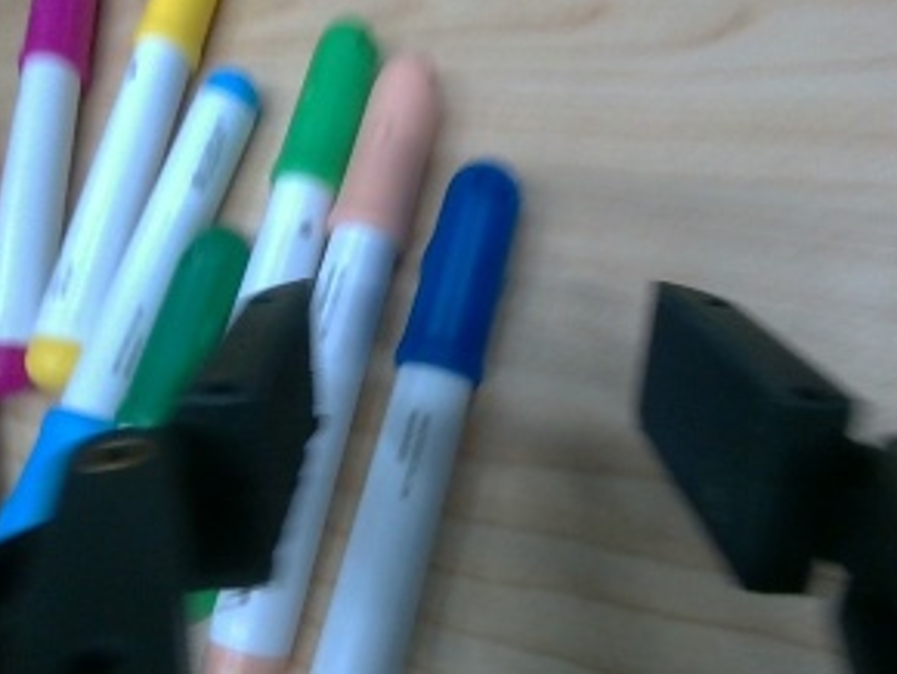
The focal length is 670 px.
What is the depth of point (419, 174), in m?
0.15
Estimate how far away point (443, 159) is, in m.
0.16
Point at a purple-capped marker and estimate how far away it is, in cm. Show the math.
Position in the image: (20, 248)
Edge pixels: (4, 165), (65, 175)
Size in pixels = sqrt((65 - 4)**2 + (175 - 165)**2) = 62 px
True size ~ 1.5 cm
Depth = focal length * true size / size in pixels = 670 * 1.5 / 62 = 16.2 cm
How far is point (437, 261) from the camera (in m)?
0.13
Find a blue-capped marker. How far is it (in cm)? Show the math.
Position in the image: (462, 276)
Edge pixels: (386, 413), (458, 432)
Size in pixels = sqrt((458 - 386)**2 + (432 - 413)**2) = 74 px
True size ~ 1.4 cm
Depth = focal length * true size / size in pixels = 670 * 1.4 / 74 = 12.7 cm
